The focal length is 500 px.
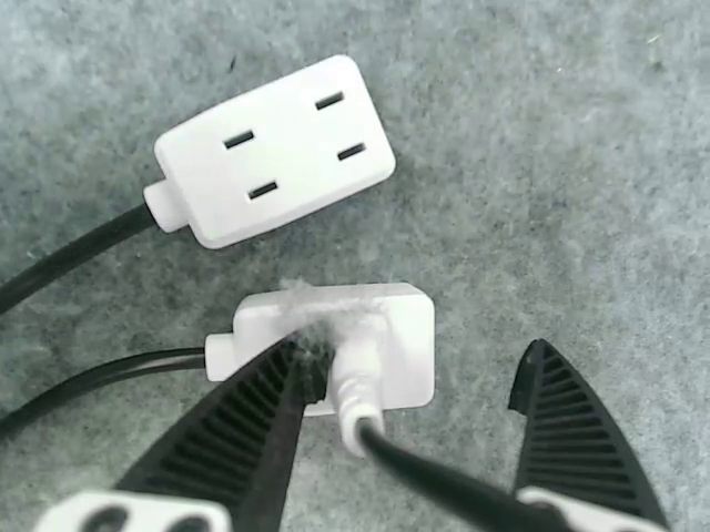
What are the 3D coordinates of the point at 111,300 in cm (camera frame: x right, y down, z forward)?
(-6.4, 0.9, 12.8)

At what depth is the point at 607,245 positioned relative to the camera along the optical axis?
149 mm

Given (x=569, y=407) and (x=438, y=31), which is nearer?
(x=569, y=407)

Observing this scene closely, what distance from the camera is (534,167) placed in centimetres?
14.0

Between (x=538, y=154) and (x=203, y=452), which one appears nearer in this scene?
(x=203, y=452)

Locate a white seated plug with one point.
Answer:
(353,371)

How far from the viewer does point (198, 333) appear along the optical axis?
0.438 feet

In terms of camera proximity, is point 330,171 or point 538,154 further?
point 538,154

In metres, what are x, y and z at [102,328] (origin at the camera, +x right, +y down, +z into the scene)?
(-0.067, 0.016, 0.129)

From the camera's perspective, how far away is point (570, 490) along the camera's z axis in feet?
0.262

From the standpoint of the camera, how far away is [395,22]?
125 millimetres

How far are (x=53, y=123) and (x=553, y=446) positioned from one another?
12.8cm

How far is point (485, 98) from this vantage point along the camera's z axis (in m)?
0.133

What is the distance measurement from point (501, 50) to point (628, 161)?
1.94 inches

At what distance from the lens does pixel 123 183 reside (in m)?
0.123

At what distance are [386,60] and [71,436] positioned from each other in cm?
12.7

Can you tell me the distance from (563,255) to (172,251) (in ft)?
0.357

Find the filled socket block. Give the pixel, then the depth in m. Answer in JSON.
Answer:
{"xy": [409, 350], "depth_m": 0.132}

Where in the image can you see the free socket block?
(275, 151)

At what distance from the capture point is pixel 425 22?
0.416 ft
